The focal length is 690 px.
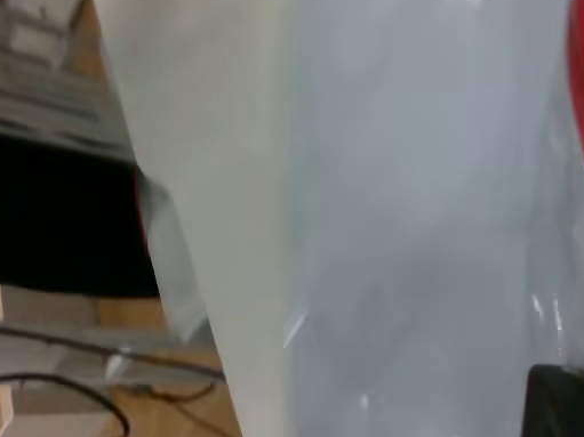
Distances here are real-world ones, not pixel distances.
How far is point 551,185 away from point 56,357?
0.802 metres

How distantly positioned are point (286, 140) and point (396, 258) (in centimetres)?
9.2

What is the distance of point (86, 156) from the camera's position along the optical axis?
1.052 metres

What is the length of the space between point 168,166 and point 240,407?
15.6 centimetres

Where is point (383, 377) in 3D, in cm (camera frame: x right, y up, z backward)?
(3.4, -5.9, -25.5)

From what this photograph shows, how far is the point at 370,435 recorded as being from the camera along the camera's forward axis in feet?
0.841

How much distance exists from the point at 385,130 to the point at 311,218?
0.053m

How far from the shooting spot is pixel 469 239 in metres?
0.232

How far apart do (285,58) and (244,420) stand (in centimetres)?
17.1

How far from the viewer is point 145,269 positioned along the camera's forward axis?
1.064 metres

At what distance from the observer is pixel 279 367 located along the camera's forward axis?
0.305m

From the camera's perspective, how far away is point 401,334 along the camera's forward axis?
0.823ft

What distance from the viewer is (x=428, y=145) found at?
9.94 inches

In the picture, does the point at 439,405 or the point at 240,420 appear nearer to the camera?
the point at 439,405

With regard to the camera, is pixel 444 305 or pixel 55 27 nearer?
pixel 444 305

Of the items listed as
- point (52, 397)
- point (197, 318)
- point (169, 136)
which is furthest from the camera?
point (52, 397)

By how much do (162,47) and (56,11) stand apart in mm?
2428

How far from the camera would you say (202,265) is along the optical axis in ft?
1.206

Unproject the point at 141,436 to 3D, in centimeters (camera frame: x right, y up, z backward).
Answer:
(-37.6, -54.6, -175.4)

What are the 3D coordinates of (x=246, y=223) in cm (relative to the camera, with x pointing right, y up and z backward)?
(-2.2, -0.2, -34.0)

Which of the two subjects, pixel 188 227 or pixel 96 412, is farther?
pixel 96 412

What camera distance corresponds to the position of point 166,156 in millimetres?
416

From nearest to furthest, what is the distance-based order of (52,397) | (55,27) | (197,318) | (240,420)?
(240,420) → (197,318) → (55,27) → (52,397)
